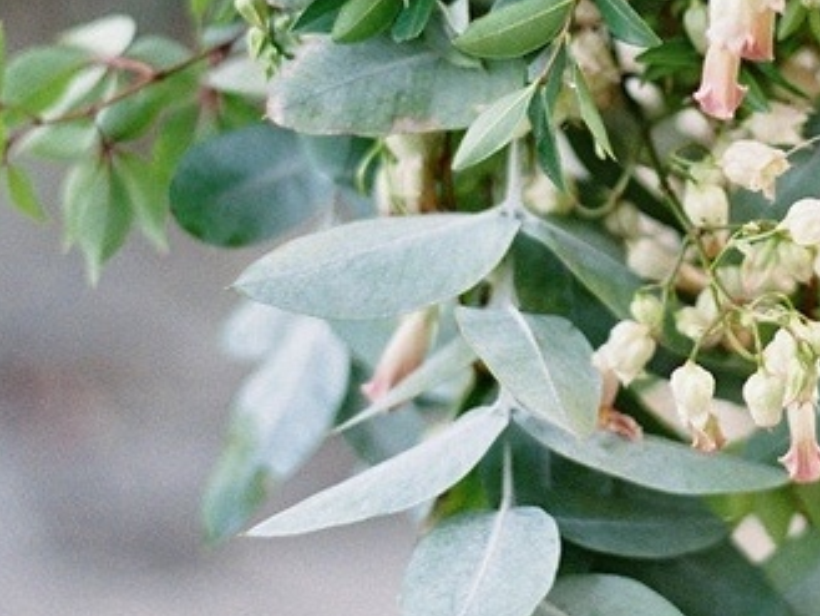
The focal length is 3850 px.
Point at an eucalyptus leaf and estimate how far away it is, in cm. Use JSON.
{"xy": [382, 265], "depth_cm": 92.6}
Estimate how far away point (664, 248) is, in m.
0.96
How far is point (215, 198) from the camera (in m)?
1.04
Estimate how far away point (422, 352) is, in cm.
99.7
